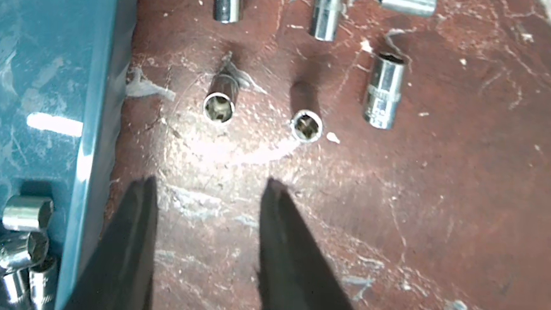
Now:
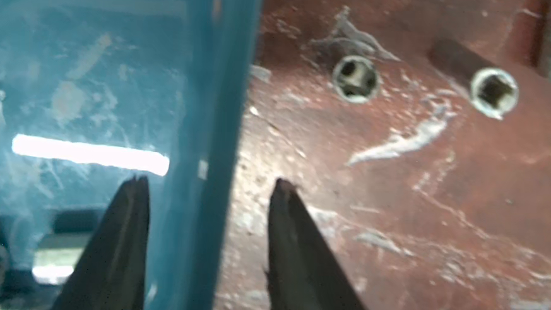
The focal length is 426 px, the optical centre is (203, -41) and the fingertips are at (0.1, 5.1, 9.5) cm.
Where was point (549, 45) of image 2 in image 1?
[368, 94]
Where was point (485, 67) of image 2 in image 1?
[306, 108]
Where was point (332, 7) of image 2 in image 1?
[220, 51]
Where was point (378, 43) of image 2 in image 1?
[252, 80]
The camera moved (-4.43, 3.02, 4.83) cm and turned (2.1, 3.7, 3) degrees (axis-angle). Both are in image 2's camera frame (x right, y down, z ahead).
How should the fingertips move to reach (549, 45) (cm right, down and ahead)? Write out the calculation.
Same point in image 1: (368, 94)
Lens distortion: small
With the camera's turn undone = (368, 94) rotated by (-2.1, -3.7, -3) degrees = (346, 100)
Shift in x = 346 - 549 = -203 px
Pixels from centre = 346 - 203 = 143 px
Depth = (focal length × move right - pixels from centre × move ahead) / shift = (426 × (-4.43) - 143 × 4.83) / (-203) = (-1887.18 - 690.69) / (-203) = -2577.87 / (-203) = 12.7 cm
Right of the camera ≈ 10.4 cm
Down from the camera ≈ 2.4 cm
Offset = (right, down, depth) - fingertips = (10.4, 2.4, 12.7) - (0.1, 5.1, 9.5) = (10.3, -2.7, 3.2) cm
Between the fingers? no
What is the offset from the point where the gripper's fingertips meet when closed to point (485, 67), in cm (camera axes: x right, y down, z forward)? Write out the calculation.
Same point in image 1: (306, 108)
Lens distortion: small
With the camera's turn undone = (306, 108) rotated by (-2.1, -3.7, -3) degrees = (286, 119)
Shift in x = 286 - 485 = -199 px
Pixels from centre = 286 - 203 = 83 px
Depth = (focal length × move right - pixels from centre × move ahead) / shift = (426 × (-4.43) - 83 × 4.83) / (-199) = (-1887.18 - 400.89) / (-199) = -2288.07 / (-199) = 11.5 cm
Right of the camera ≈ 7.6 cm
Down from the camera ≈ 2.7 cm
Offset = (right, down, depth) - fingertips = (7.6, 2.7, 11.5) - (0.1, 5.1, 9.5) = (7.5, -2.4, 2.0) cm
Between the fingers? no
